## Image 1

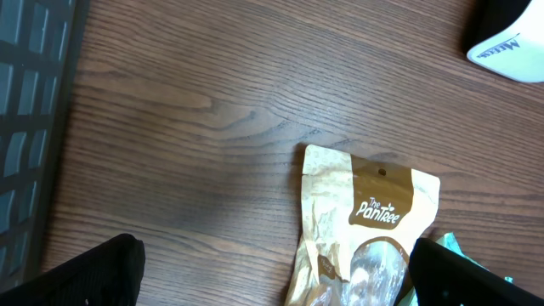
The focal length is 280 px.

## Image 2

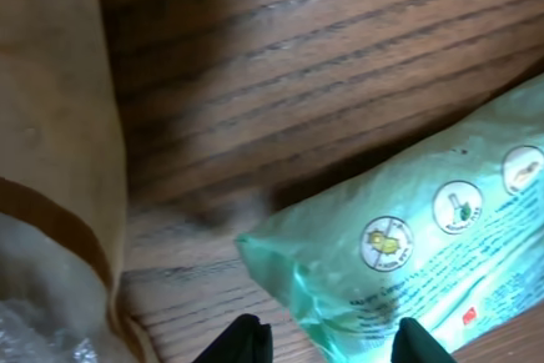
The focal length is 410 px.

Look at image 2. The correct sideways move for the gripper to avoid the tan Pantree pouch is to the right.
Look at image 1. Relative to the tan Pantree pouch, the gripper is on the left.
